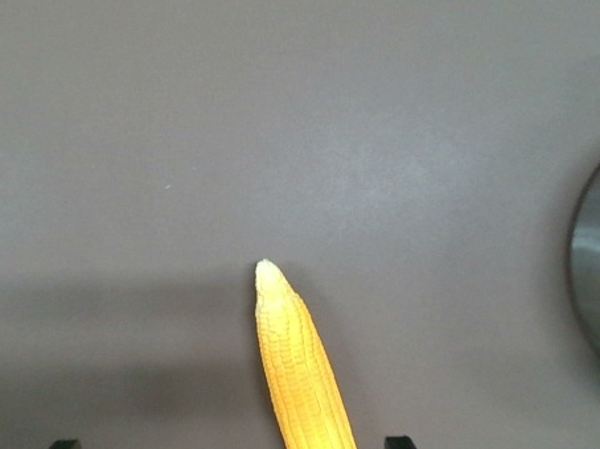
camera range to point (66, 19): 371 mm
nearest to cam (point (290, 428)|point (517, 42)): Point (290, 428)
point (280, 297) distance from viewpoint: 342 mm
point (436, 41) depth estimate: 381 mm
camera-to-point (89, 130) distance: 370 mm
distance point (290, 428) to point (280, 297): 87 mm
